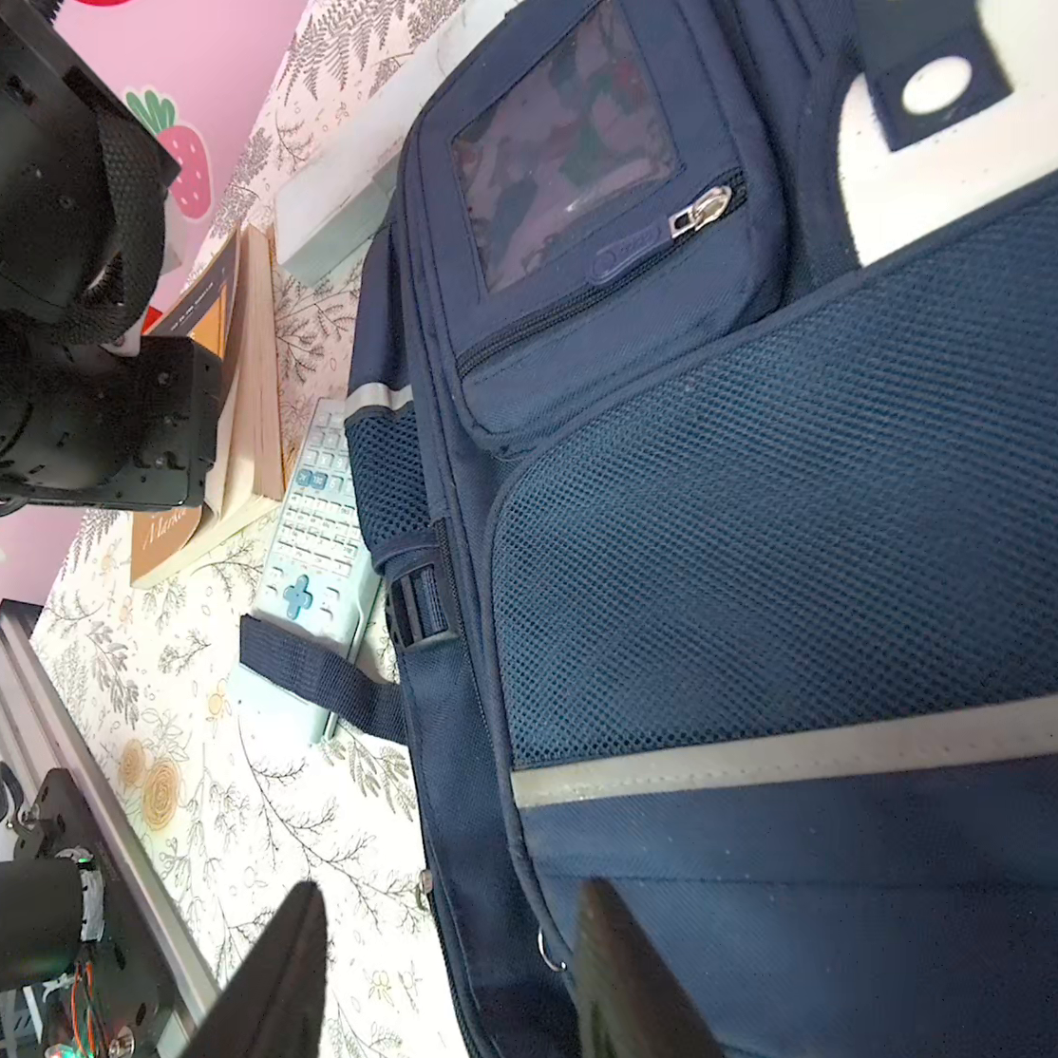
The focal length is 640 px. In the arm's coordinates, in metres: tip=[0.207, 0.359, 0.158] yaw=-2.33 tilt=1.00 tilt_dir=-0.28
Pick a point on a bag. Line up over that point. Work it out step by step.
Bag: pixel (881, 572)
Spot straight below the gripper: (642, 881)
Offset right in the image ~ 0.064 m
Offset up in the image ~ 0.059 m
Image right, in the arm's axes = (cos(yaw), sin(yaw)) = (cos(-2.33), sin(-2.33)) = (-0.688, -0.725)
Image up, in the arm's axes = (-sin(yaw), cos(yaw)) = (0.725, -0.688)
Move = offset right * image right + offset up * image up = 0.064 * (-0.688, -0.725) + 0.059 * (0.725, -0.688) = (-0.001, -0.087) m
New position = tip + move = (0.207, 0.359) + (-0.001, -0.087) = (0.206, 0.272) m
Length of the move = sqrt((-0.001)**2 + (-0.087)**2) = 0.087 m
Lined up before moving (within 0.02 m)? 0.087 >= 0.02, so no
